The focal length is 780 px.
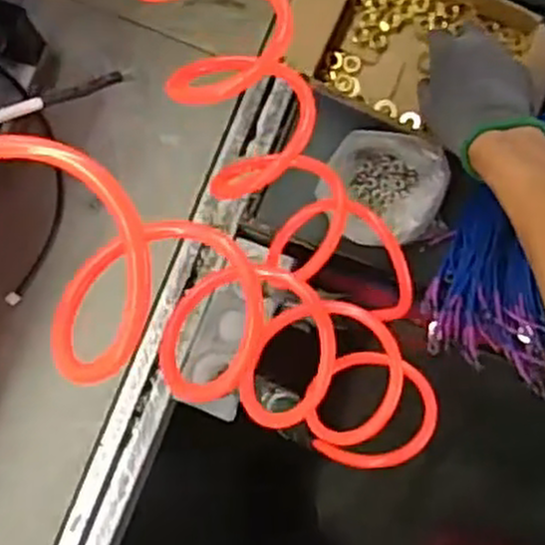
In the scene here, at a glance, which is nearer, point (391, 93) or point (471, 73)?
point (471, 73)

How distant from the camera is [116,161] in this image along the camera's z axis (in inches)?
27.87

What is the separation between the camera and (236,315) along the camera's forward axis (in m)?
0.70

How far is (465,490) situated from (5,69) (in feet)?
3.54

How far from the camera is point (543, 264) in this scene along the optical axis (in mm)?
449

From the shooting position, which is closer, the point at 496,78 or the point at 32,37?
the point at 496,78

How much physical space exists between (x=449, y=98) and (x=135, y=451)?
39.3cm

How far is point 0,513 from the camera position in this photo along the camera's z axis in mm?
691

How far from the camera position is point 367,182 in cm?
69.3

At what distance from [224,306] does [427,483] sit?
0.89 meters

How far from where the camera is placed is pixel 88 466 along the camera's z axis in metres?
0.69

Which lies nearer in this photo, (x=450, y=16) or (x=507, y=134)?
(x=507, y=134)

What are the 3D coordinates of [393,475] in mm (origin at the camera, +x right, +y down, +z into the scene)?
(230, 382, 1485)

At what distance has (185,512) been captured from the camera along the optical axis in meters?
1.28

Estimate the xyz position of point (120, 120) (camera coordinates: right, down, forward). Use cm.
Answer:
(-13.2, -13.4, 69.9)

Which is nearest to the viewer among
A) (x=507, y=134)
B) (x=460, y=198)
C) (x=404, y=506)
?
(x=507, y=134)

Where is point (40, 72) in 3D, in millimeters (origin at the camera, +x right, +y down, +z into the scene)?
(-202, -177, 708)

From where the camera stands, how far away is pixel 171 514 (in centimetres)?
128.2

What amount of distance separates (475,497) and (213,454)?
18.74 inches

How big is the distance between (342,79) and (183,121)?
145 mm

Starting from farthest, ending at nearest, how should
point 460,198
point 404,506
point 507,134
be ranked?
point 404,506, point 460,198, point 507,134

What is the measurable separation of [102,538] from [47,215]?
0.28 meters

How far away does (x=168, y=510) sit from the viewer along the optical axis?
1.28 m
